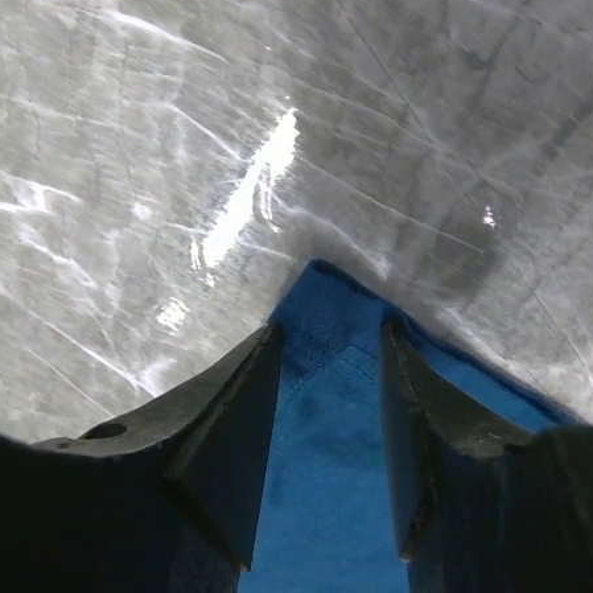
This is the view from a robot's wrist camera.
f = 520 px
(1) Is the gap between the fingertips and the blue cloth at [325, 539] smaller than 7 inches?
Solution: Yes.
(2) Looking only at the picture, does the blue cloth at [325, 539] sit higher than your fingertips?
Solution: No.
